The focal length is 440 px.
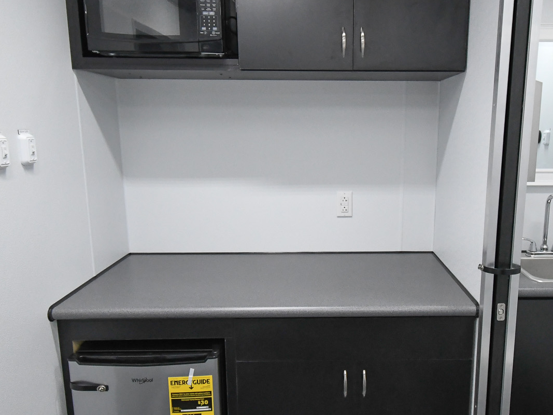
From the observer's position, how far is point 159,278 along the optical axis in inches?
75.2

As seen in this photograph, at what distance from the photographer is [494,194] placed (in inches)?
52.2

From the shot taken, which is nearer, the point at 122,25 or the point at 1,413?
the point at 1,413

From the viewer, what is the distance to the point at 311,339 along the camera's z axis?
155cm

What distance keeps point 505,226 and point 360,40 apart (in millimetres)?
856

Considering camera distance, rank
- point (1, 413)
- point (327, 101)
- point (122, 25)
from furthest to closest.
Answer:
point (327, 101)
point (122, 25)
point (1, 413)

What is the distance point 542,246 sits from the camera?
79.4 inches

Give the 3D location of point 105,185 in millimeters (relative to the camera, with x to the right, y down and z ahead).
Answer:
(-721, -91, 2028)

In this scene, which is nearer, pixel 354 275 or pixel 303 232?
pixel 354 275

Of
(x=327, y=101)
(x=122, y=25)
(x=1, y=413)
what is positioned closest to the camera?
(x=1, y=413)

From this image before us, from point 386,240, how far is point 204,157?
0.97 metres

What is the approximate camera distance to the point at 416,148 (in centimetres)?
201

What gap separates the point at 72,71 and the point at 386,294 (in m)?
1.46

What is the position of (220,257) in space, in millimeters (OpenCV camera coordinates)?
(-252, 244, 2170)

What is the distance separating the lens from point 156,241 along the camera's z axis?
224 centimetres

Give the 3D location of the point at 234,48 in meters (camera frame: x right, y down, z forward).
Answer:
(-0.15, -0.64, 1.82)

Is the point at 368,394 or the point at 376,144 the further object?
the point at 376,144

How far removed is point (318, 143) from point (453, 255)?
0.81m

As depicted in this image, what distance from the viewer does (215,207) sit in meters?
2.19

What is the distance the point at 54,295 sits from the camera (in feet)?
5.42

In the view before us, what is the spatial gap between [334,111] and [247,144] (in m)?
0.44

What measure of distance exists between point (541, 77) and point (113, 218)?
2131mm

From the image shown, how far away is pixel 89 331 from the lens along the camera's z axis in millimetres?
1638
